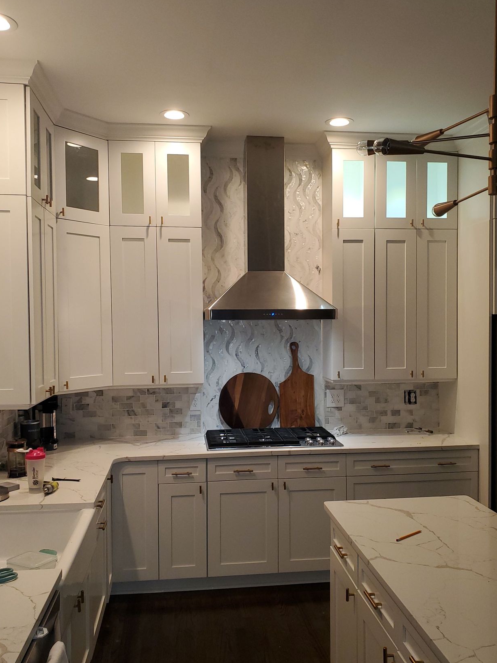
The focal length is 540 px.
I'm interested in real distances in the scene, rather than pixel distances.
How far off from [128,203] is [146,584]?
2.39 meters

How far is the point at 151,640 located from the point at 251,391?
5.50ft

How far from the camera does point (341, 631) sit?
2.06 meters

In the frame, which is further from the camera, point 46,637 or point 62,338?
point 62,338

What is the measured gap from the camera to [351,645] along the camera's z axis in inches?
75.9

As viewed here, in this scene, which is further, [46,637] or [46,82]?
[46,82]

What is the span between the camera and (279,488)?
3.32m

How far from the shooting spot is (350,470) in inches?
133

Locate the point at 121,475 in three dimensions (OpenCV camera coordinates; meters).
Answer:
(-0.75, 0.86, 3.17)

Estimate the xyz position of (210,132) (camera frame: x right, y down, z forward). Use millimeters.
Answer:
(-248, -1307, 3584)

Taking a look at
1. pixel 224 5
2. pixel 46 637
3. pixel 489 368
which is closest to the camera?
pixel 46 637

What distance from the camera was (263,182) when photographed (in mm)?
3594

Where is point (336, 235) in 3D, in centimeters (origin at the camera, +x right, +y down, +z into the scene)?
(59, -64, 360)

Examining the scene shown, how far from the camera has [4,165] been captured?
2614mm

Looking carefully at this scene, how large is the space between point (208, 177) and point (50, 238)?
124 cm

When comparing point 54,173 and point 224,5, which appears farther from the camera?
point 54,173

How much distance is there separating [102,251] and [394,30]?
79.2 inches

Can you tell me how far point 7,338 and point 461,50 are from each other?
2.50 meters

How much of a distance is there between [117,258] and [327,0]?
1.91 meters

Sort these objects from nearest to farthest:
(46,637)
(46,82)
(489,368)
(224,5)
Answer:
(46,637), (224,5), (46,82), (489,368)

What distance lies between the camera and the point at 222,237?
3.78m

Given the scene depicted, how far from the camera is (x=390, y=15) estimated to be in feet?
7.21

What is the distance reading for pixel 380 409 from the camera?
12.9 feet
